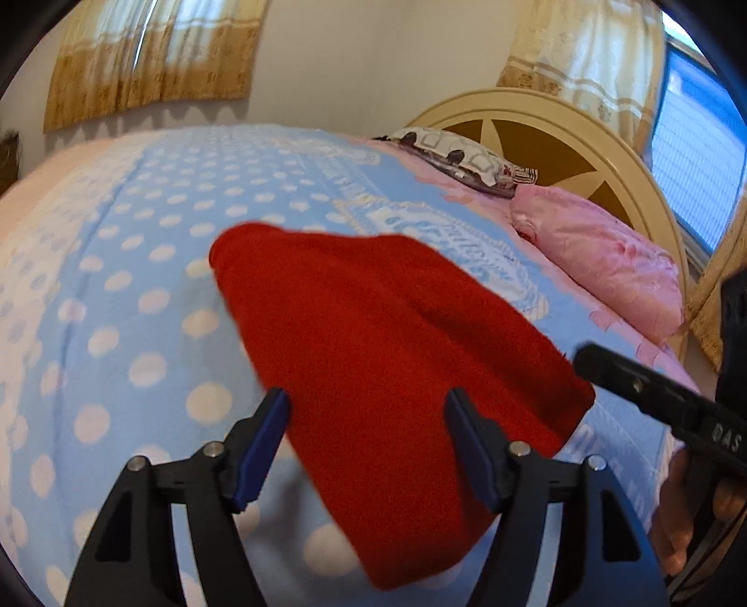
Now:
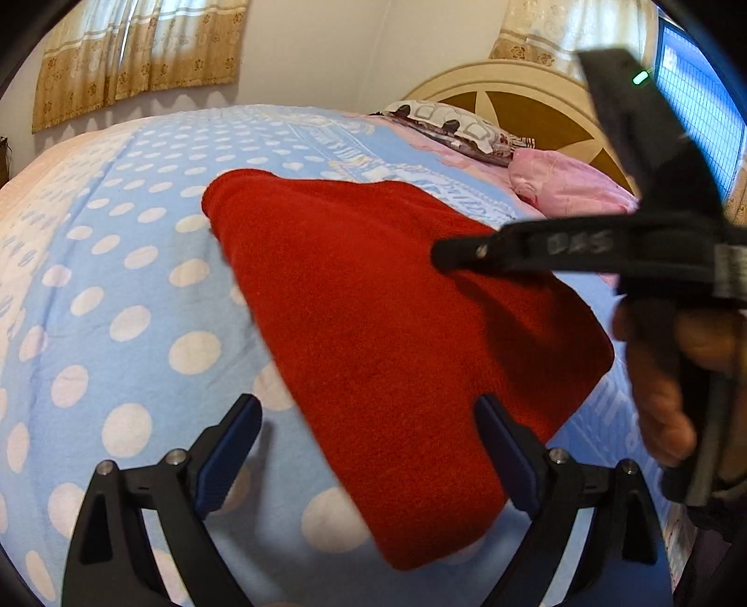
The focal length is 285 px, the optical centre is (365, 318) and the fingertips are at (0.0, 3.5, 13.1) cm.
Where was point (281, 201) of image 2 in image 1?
[285, 259]
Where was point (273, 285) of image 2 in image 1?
[277, 346]
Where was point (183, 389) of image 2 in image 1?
[200, 435]
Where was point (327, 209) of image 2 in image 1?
[328, 269]
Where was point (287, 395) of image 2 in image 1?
[289, 446]
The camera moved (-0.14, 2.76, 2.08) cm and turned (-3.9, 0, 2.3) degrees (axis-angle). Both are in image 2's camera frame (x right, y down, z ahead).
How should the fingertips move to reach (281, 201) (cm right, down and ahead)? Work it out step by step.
Same point in image 1: (285, 259)
Lens distortion: too large to triangulate
Depth by eye ≈ 17.4 cm
Right of the camera ≈ -5.6 cm
Down from the camera ≈ -7.9 cm
Offset = (right, down, depth) - fingertips = (-5.6, -7.9, 17.4) - (0.0, 3.5, 13.1) = (-5.6, -11.4, 4.3) cm
Between the fingers? no
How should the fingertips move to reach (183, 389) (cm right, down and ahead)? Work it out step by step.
Same point in image 1: (200, 435)
Lens distortion: too large to triangulate
Depth by eye ≈ 12.0 cm
Right of the camera ≈ -9.2 cm
Down from the camera ≈ 3.6 cm
Offset = (right, down, depth) - fingertips = (-9.2, 3.6, 12.0) - (0.0, 3.5, 13.1) = (-9.2, 0.1, -1.1) cm
Between the fingers? no
